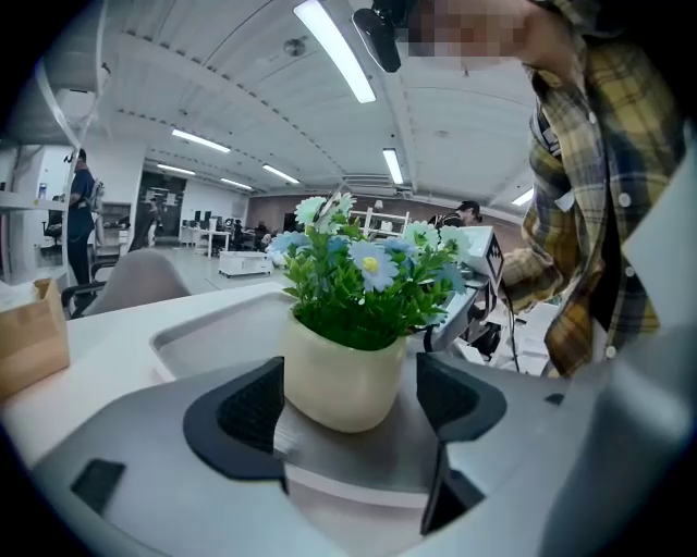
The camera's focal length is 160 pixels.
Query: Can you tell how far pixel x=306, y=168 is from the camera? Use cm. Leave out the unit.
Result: 396.3
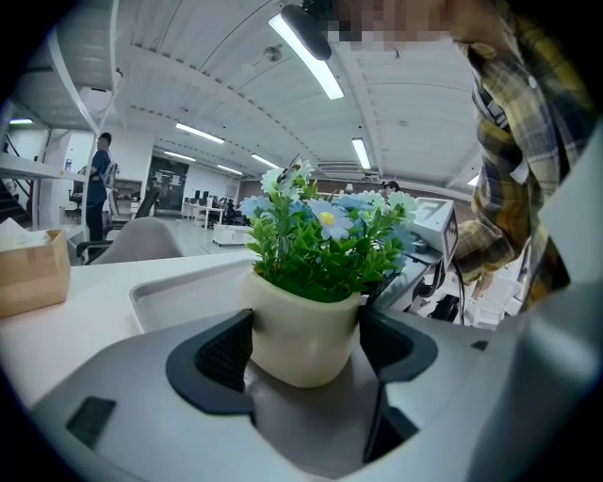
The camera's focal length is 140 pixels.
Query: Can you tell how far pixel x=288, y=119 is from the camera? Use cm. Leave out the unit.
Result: 233.7
